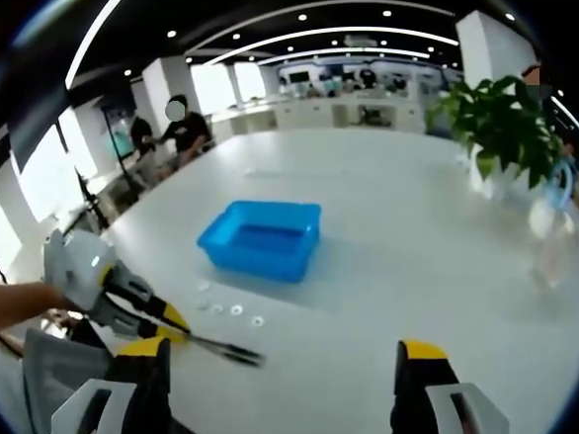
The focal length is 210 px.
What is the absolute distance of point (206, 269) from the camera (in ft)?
1.07

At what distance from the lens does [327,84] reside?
4.29 meters

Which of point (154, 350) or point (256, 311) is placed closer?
point (154, 350)

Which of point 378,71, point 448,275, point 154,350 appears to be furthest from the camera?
point 378,71

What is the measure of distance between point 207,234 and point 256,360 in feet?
0.68

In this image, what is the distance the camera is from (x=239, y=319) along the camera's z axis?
0.24 meters

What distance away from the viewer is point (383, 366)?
0.539 feet

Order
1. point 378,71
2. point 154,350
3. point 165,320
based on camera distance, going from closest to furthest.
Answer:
1. point 154,350
2. point 165,320
3. point 378,71

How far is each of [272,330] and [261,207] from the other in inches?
8.47

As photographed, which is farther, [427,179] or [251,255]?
[427,179]

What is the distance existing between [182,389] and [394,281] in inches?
12.21

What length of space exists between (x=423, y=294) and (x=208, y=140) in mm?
2468

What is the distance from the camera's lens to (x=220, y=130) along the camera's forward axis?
304.5cm

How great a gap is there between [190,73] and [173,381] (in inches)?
180.73

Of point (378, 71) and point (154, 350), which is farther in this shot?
point (378, 71)

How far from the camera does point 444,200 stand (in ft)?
1.25

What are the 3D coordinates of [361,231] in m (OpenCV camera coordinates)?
(0.123, 0.024, 0.344)

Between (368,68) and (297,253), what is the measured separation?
5.42 metres

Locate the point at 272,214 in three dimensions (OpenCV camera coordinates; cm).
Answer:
(-3.1, -0.5, 37.1)

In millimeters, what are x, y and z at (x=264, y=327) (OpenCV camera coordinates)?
(-30, 134, 228)

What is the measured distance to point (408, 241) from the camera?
0.30 metres

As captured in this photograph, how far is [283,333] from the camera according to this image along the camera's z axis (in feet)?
0.72

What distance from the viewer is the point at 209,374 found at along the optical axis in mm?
180
